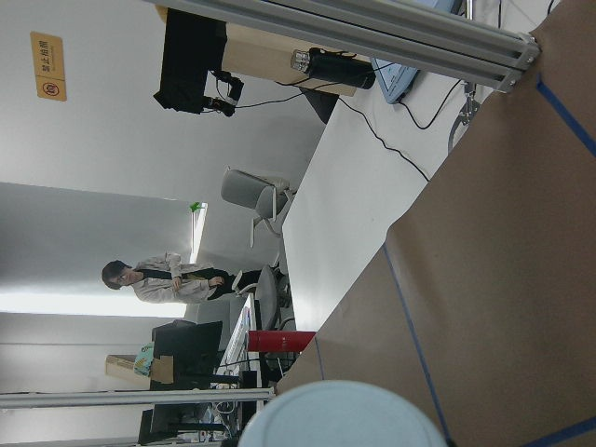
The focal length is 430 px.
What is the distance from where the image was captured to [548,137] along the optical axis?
1.659ft

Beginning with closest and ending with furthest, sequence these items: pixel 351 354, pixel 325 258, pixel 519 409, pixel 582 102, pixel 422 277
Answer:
pixel 582 102, pixel 519 409, pixel 422 277, pixel 351 354, pixel 325 258

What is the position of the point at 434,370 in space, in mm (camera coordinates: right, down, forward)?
(208, 228, 662)

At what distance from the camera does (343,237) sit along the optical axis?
1.257 m

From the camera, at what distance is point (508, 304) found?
53.8 centimetres

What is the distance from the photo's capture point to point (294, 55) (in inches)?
44.11

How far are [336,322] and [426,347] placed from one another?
0.339 m

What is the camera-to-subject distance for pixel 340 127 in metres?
1.355

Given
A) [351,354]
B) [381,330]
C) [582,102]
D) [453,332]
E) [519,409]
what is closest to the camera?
[582,102]

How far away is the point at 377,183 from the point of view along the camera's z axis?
3.593 feet

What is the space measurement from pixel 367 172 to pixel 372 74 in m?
0.263

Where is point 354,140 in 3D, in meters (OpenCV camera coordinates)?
(0.160, -0.238, 1.251)

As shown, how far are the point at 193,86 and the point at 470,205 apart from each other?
859 mm

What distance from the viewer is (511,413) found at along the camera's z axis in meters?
0.519

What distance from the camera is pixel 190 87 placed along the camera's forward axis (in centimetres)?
119.0

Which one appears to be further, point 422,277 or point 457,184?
point 422,277

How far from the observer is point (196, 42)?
1095 millimetres

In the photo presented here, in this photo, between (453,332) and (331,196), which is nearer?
(453,332)

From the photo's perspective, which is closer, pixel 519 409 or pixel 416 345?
pixel 519 409

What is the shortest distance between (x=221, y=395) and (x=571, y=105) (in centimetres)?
119.0

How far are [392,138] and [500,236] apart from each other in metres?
0.535

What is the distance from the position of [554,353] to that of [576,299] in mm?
67

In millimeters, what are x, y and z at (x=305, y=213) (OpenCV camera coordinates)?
(25, -31, 1578)
